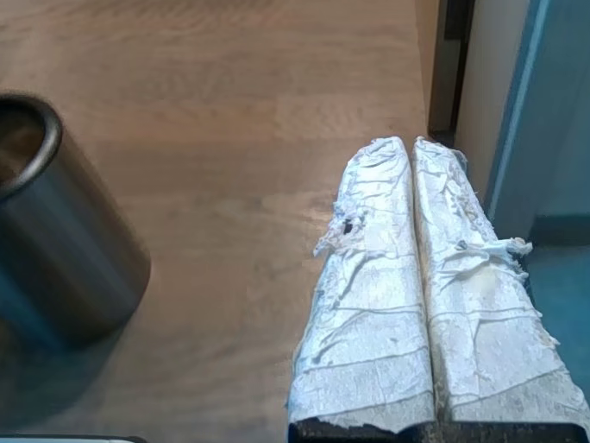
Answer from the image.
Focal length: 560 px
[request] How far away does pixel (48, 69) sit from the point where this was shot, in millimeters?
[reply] It's 1319 mm away.
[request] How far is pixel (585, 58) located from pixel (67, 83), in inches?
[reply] I get 43.3 in.
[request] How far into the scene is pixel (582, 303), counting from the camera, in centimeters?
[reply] Roughly 80.9 cm.
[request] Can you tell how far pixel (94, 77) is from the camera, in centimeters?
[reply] Somewhere near 128.4 cm.
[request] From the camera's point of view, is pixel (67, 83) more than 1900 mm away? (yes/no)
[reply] no
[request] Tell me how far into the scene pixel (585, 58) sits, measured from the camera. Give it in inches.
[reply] Pixel (585, 58) sits about 21.3 in away.
